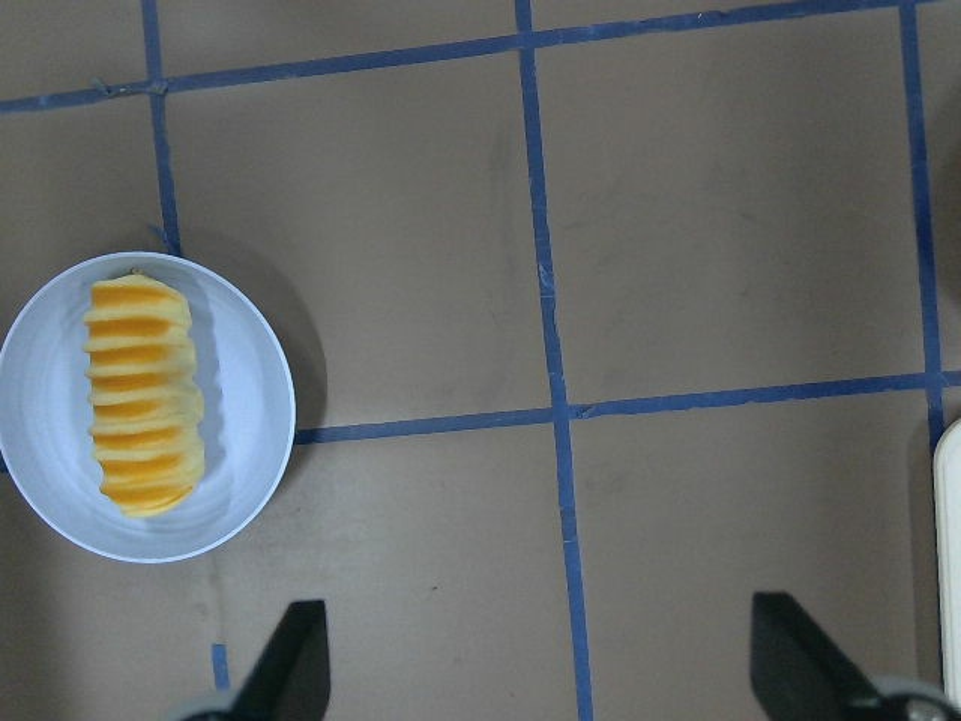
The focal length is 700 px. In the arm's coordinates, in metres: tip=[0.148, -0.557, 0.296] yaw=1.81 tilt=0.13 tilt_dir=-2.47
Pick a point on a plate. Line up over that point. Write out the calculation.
Plate: at (242, 376)
Where the gripper would land: (528, 449)
Gap right in the image ≈ -0.188 m
Gap up in the image ≈ 0.052 m
Image right, in the arm's axes = (cos(yaw), sin(yaw)) = (cos(1.81), sin(1.81)) = (-0.237, 0.972)
Image up, in the arm's axes = (-sin(yaw), cos(yaw)) = (-0.972, -0.237)
Move = gap right * image right + gap up * image up = -0.188 * (-0.237, 0.972) + 0.052 * (-0.972, -0.237) = (-0.006, -0.195) m
Goal = tip + move = (0.148, -0.557) + (-0.006, -0.195) = (0.142, -0.752) m
Distance to move = sqrt((-0.006)^2 + (-0.195)^2) = 0.195 m
Already lined up (within 0.02 m)? 0.195 >= 0.02, so no
